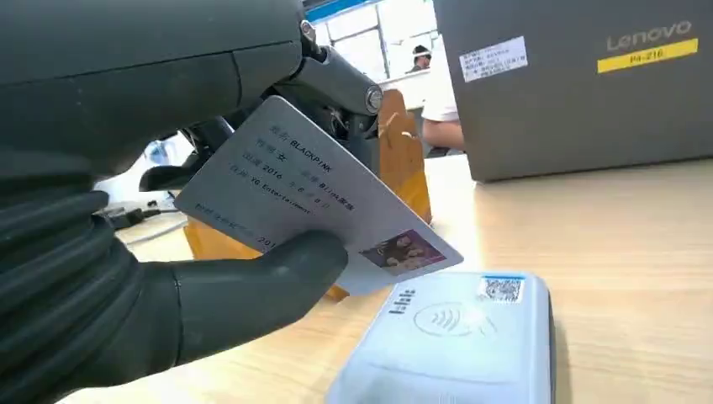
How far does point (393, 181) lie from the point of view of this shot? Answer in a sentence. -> Measured from the camera, point (393, 181) is 334 mm away.
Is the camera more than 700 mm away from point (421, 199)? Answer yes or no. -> No
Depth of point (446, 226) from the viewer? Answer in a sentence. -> The estimated depth of point (446, 226) from the camera is 374 mm.
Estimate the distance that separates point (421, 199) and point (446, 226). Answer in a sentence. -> Measured point to point, point (421, 199) and point (446, 226) are 38 mm apart.
